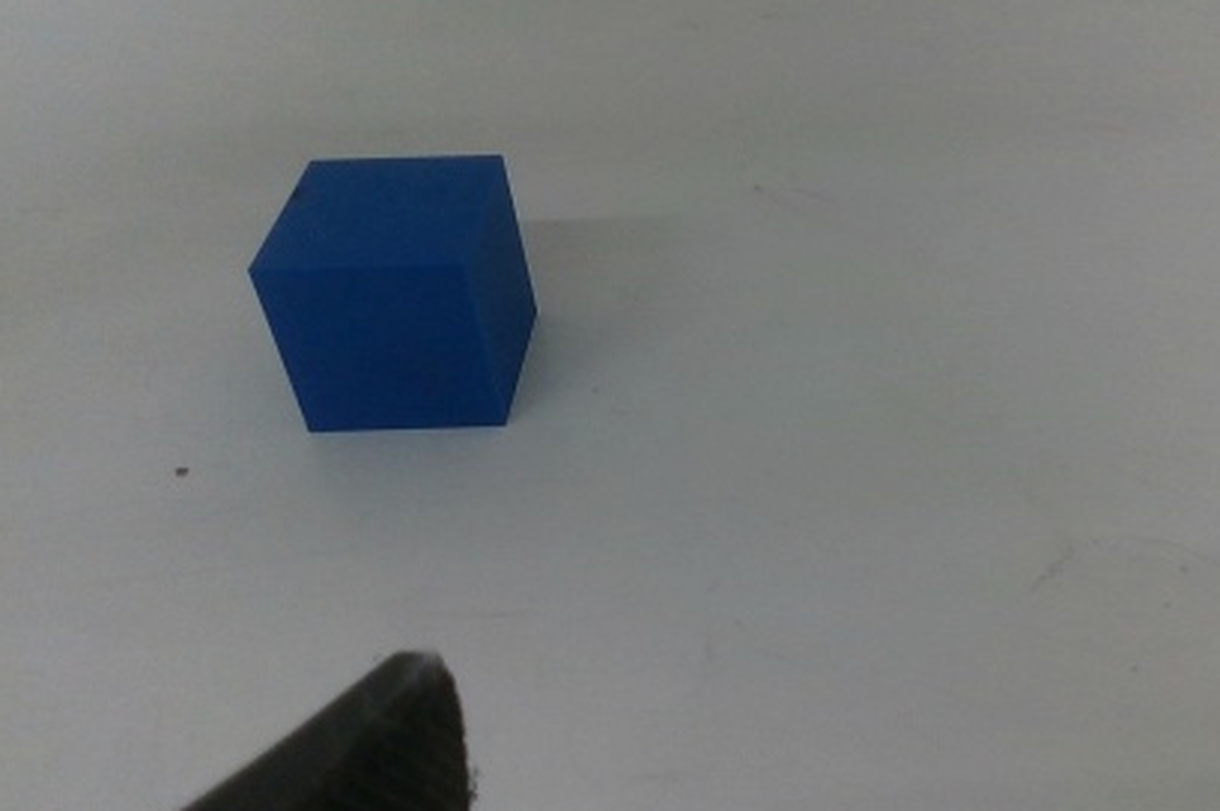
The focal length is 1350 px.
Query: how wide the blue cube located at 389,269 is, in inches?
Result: That'd be about 2.8 inches.
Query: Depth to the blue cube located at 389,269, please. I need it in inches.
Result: Approximately 12.4 inches.
